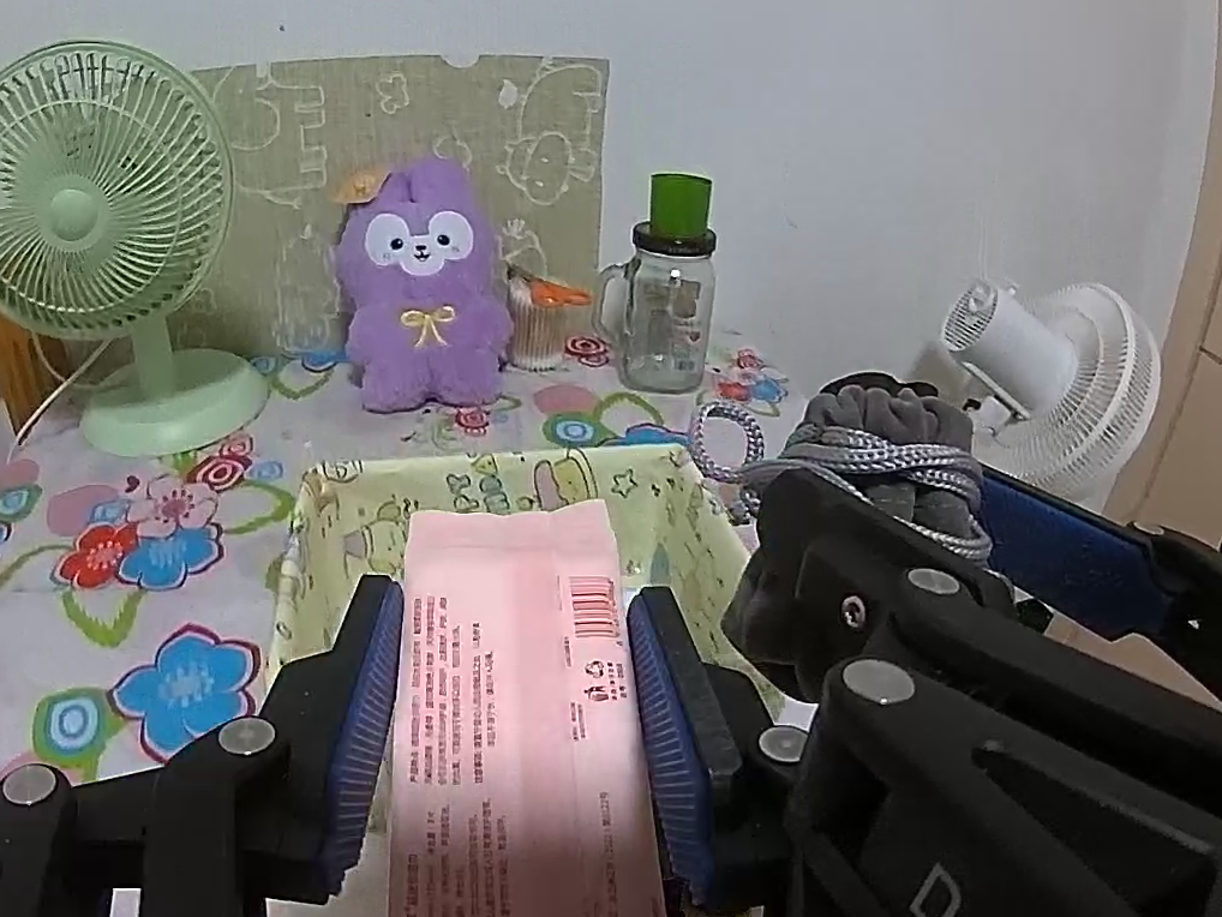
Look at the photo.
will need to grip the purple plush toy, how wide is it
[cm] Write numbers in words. twelve centimetres
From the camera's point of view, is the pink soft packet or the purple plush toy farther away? the purple plush toy
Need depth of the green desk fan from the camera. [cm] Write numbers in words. forty centimetres
